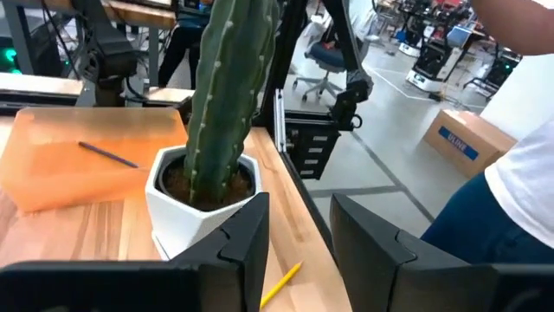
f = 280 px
Input: If this photo were placed immediately to the right of another photo, would the white pot at x=183, y=224 be closer to the join than to this photo's outer edge?
Output: yes
Input: Which answer, left or right, is the mistaken side of the gripper where the green cactus sits in the camera view?
Output: right
